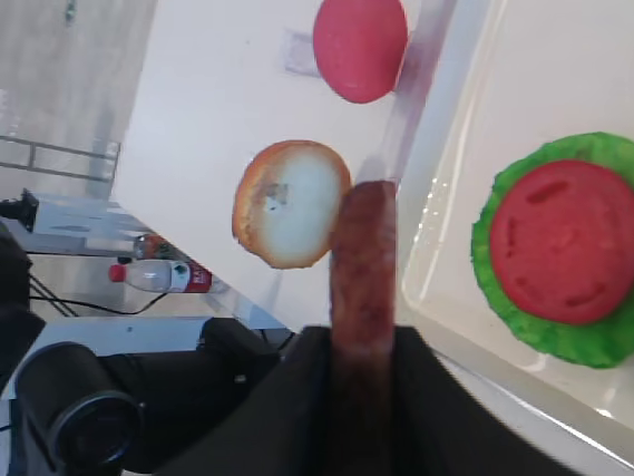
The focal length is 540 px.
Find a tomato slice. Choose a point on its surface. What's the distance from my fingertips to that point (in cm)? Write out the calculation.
Where the fingertips would meet: at (357, 361), depth ≈ 12.2 cm
Tomato slice: at (568, 231), depth ≈ 28.2 cm
Ahead = object depth − fingertip depth = 28.2 − 12.2 = 16.0 cm
Right of the fingertips ≈ 10.8 cm
Down from the fingertips ≈ -3.5 cm
Straight-line distance = √(ahead² + right² + down²) = √(16.0² + 10.8² + (-3.5)²) = 19.6 cm
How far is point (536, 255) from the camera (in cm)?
29.3
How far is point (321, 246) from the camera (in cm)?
41.0
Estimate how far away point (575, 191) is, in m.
0.280
